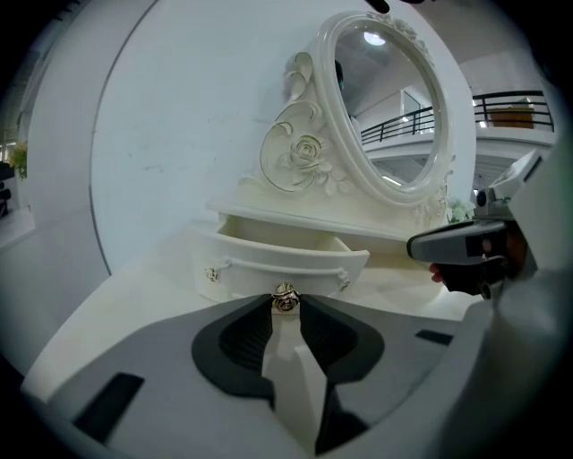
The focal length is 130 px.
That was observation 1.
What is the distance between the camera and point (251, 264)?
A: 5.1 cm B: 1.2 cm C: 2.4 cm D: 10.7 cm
D

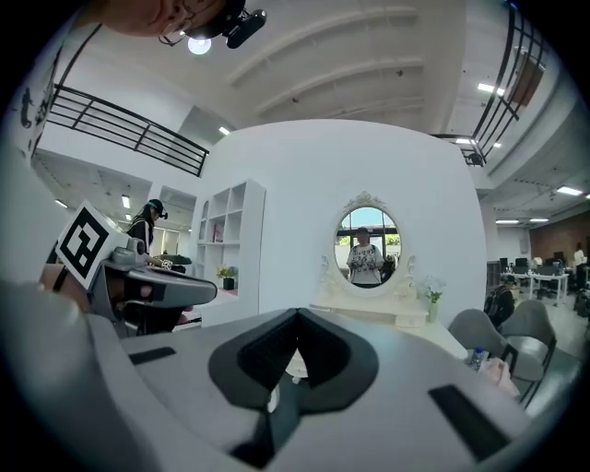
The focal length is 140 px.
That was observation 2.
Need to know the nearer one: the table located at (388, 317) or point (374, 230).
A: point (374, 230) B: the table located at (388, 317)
B

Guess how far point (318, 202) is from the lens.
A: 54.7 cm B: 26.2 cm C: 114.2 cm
C

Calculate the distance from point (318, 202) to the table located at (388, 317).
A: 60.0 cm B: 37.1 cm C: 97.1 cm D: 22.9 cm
C

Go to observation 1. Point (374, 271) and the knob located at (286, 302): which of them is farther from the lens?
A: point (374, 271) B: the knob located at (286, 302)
A

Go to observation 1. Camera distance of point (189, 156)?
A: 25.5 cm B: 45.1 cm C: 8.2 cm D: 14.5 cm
A

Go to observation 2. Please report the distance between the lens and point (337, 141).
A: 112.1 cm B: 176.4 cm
A

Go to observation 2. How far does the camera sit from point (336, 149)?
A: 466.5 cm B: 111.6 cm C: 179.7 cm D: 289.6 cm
B

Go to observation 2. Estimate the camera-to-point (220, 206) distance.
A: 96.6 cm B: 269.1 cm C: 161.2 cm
C

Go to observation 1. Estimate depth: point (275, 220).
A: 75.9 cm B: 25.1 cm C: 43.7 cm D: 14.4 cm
D

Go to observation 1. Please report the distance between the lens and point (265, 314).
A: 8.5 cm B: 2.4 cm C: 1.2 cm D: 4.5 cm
A

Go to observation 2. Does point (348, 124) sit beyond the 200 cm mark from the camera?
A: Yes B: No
B

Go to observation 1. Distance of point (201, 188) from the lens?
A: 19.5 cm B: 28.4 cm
B

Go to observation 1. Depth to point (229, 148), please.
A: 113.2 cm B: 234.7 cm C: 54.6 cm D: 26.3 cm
D

